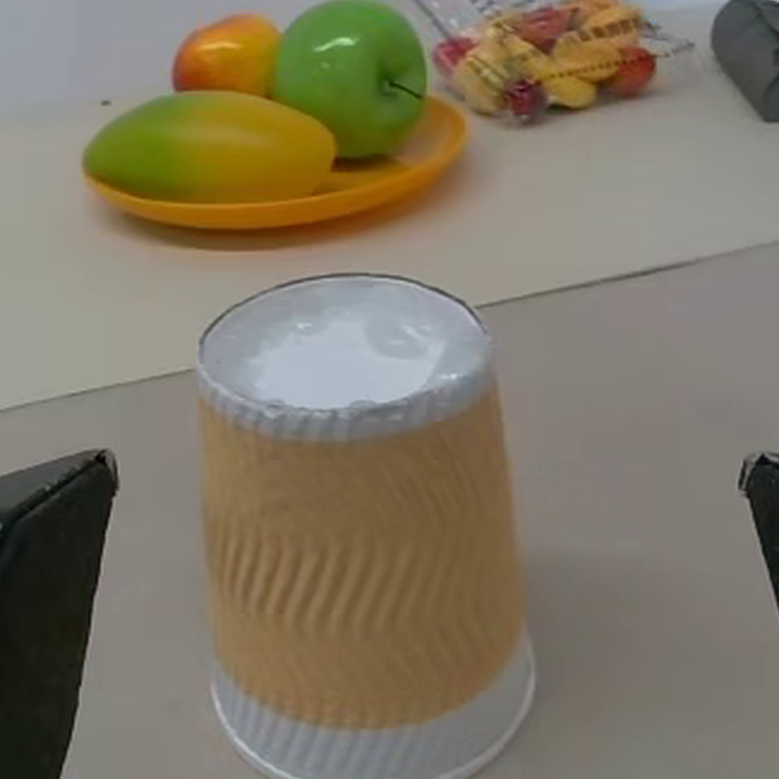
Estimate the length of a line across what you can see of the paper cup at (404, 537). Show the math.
Physical span ~ 5.7 cm
Opposite edges: (206, 548), (514, 531)
Span in pixels = sqrt((514 - 206)**2 + (548 - 531)**2) = 308 px
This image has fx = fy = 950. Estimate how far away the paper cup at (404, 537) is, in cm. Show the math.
Depth = focal length * physical span / span in pixels = 950 * 5.7 / 308 = 17.6 cm
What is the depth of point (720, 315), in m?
0.332
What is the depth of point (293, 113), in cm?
42.1
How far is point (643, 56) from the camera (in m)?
0.541
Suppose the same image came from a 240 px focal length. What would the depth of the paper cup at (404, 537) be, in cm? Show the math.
Depth = focal length * physical span / span in pixels = 240 * 5.7 / 308 = 4.4 cm
